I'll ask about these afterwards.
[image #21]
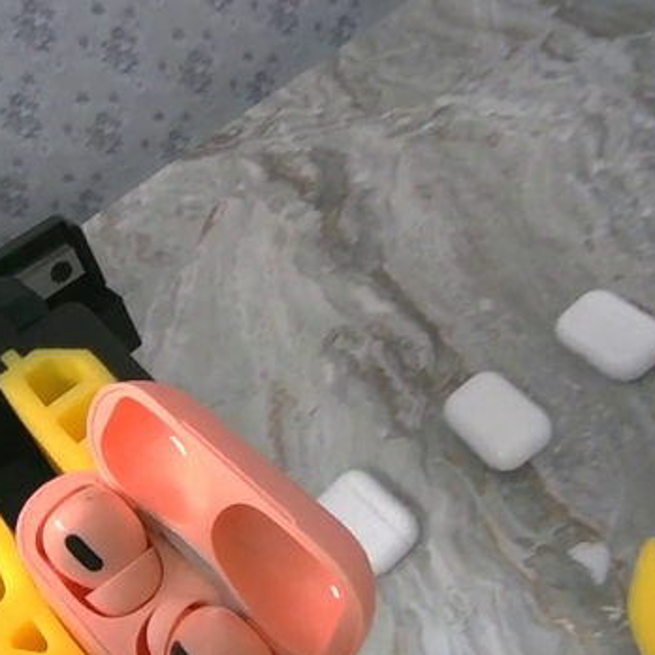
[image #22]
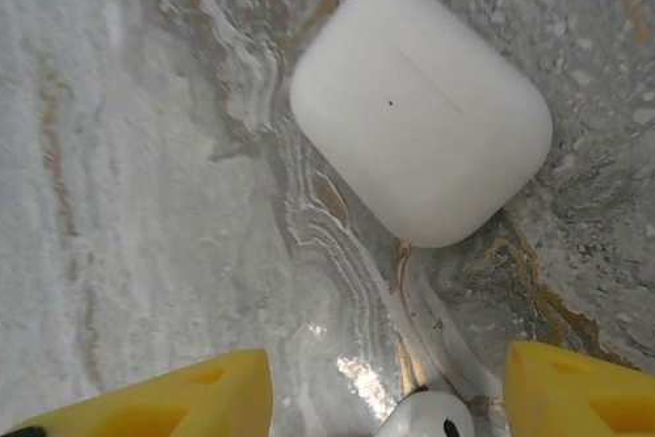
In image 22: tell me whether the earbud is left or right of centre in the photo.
right
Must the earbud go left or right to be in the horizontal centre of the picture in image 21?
right
